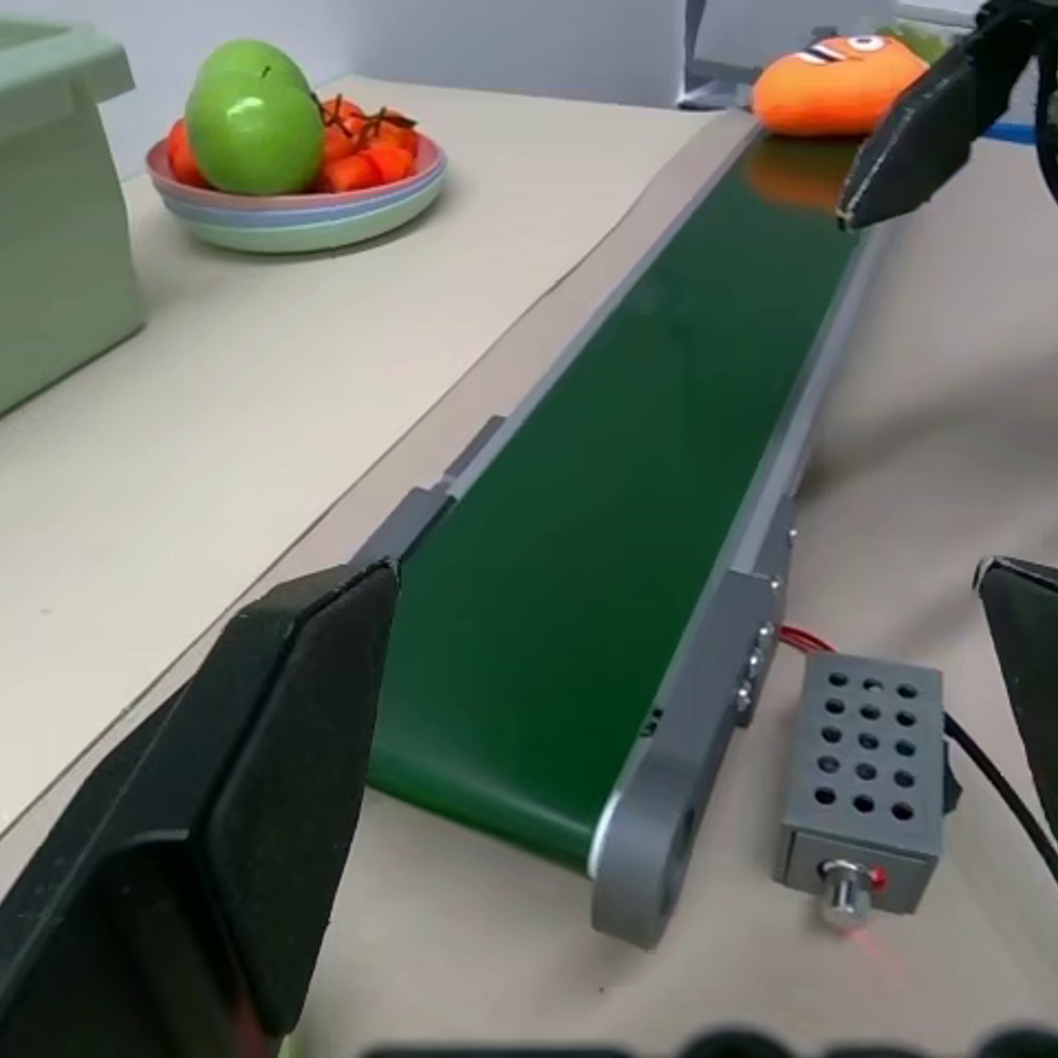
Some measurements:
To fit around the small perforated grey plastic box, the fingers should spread 4 cm.
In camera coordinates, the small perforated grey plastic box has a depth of 22 cm.
